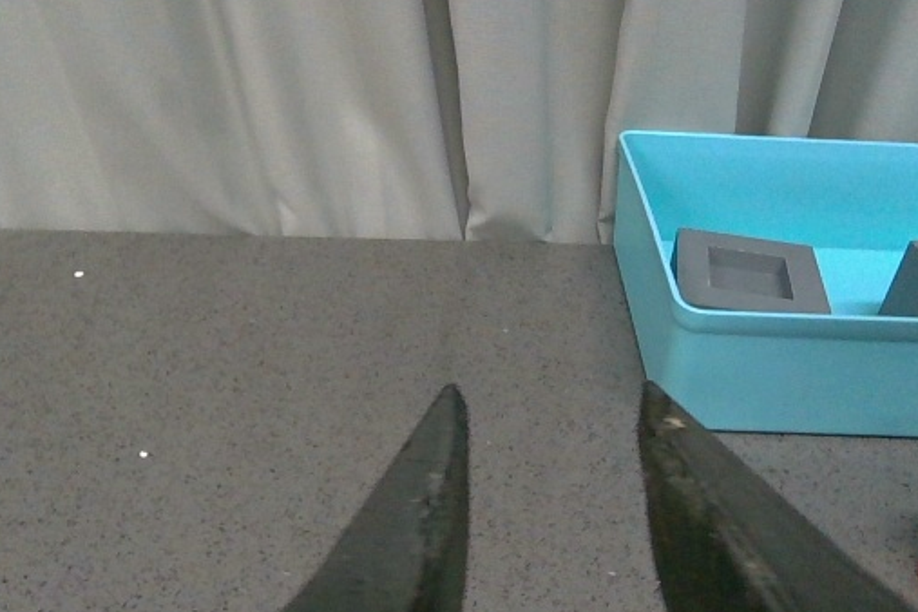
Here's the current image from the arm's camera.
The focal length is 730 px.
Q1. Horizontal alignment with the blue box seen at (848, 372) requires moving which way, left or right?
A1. right

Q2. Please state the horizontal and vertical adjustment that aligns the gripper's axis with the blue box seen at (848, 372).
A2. right by 8.3 in, then down by 7.6 in

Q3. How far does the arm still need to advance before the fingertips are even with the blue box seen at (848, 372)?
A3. 10.0 in

